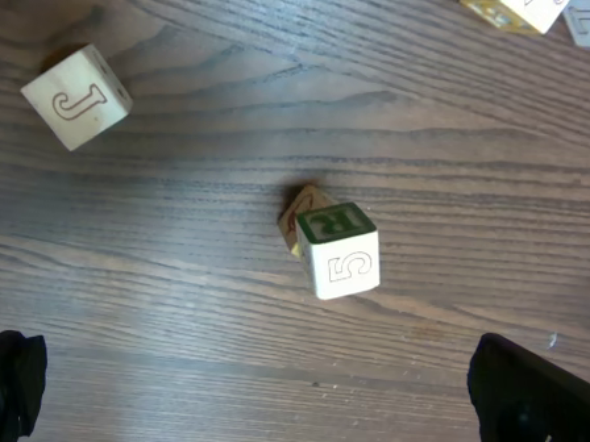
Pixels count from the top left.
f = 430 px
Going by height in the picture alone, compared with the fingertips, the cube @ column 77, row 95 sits higher.
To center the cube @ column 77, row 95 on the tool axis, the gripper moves 2.5 in left and 1.5 in up.
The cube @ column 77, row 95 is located 4.9 in from the end effector's fingertips.
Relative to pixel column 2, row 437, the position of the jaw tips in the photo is higher.
